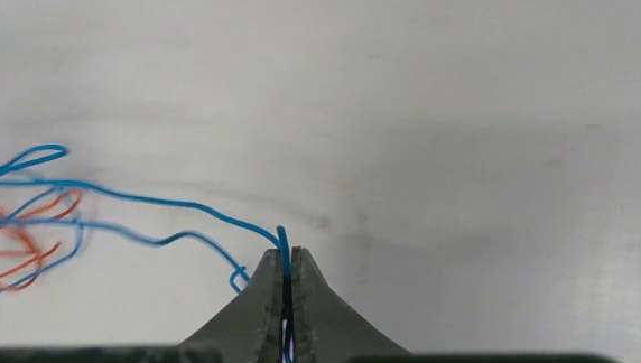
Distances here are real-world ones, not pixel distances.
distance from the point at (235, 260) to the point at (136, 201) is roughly 2.5 inches
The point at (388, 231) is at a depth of 7.4 inches.
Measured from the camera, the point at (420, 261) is 7.2 inches away.
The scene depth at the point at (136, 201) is 9.2 inches.
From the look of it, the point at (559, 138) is 6.7 inches from the camera.
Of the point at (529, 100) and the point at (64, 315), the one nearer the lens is the point at (529, 100).
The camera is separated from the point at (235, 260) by 8.3 inches.
